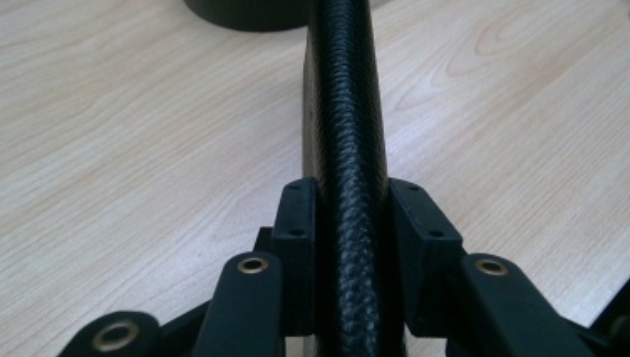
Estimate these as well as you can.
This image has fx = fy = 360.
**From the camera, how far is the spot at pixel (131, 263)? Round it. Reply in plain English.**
The spot at pixel (131, 263) lies at roughly 17 centimeters from the camera.

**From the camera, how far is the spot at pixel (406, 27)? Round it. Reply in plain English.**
The spot at pixel (406, 27) lies at roughly 26 centimeters from the camera.

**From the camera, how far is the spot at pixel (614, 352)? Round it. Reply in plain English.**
The spot at pixel (614, 352) lies at roughly 6 centimeters from the camera.

